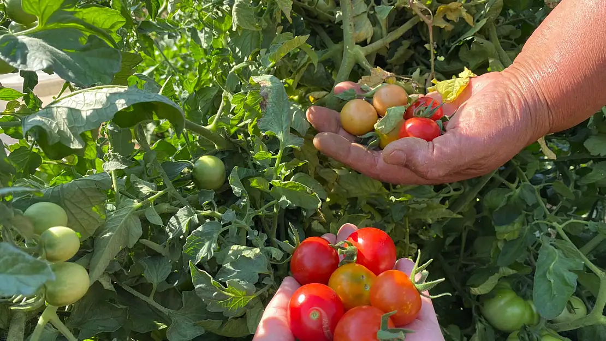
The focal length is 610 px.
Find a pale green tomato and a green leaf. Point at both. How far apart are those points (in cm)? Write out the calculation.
Pale green tomato: pixel (66, 284), depth ≈ 39.5 cm
Green leaf: pixel (95, 114), depth ≈ 40.7 cm
Difference across the image ≈ 11.3 cm
Depth difference = 40.7 - 39.5 = 1.2 cm
Straight-line distance = √(difference across the image² + depth difference²) = √(11.3² + 1.2²) = 11.4 cm
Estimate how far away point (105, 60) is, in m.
0.44
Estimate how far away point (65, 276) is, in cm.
39.6
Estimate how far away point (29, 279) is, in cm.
34.7
